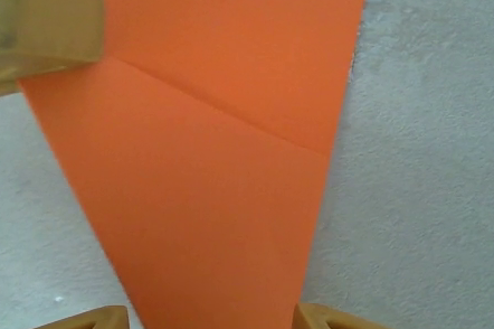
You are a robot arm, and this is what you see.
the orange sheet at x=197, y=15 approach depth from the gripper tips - 3 in
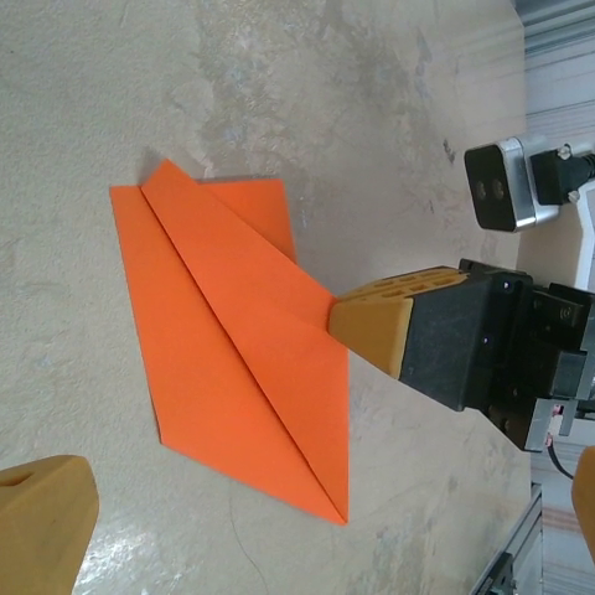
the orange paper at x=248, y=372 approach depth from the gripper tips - 5 in
